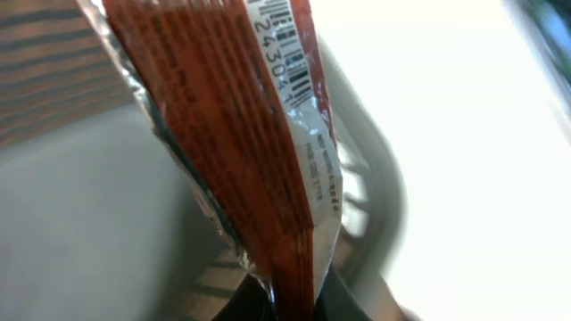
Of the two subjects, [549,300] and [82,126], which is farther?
[549,300]

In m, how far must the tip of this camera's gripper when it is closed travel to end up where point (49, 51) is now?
0.262

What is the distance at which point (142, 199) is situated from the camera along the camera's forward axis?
344 millimetres

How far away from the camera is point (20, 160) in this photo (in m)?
0.281

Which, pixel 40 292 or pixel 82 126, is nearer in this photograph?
pixel 40 292

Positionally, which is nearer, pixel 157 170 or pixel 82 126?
pixel 82 126

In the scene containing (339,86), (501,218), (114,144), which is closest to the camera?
(339,86)

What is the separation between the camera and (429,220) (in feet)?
1.544

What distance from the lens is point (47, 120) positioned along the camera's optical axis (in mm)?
289

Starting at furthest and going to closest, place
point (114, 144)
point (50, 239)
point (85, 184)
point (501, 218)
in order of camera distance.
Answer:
point (501, 218), point (114, 144), point (85, 184), point (50, 239)

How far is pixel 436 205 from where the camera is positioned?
0.452 meters

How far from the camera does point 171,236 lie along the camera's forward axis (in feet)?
1.161

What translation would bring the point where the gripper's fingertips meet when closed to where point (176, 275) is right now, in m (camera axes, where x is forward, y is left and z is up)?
(0.248, 0.132, -0.104)

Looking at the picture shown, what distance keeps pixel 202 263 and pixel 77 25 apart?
28.2 cm

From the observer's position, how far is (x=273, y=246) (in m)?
0.072

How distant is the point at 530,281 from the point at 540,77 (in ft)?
1.021

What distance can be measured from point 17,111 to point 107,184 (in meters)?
0.106

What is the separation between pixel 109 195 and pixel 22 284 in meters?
0.104

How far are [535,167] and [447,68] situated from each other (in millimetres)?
166

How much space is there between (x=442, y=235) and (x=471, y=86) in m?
0.248

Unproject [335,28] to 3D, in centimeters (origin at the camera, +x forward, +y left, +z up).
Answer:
(40.0, -6.5, 18.3)

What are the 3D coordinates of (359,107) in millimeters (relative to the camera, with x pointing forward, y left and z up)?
(260, -64, 48)

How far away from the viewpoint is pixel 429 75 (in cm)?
36.8

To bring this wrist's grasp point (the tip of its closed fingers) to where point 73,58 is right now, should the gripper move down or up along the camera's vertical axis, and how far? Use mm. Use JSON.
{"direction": "up", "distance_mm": 123}

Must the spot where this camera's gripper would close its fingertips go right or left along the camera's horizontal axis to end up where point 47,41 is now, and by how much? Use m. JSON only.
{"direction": "left", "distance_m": 0.185}

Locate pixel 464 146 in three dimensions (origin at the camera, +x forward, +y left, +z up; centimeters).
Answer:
(38.9, -23.9, 1.9)

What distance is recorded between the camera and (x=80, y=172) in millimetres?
311
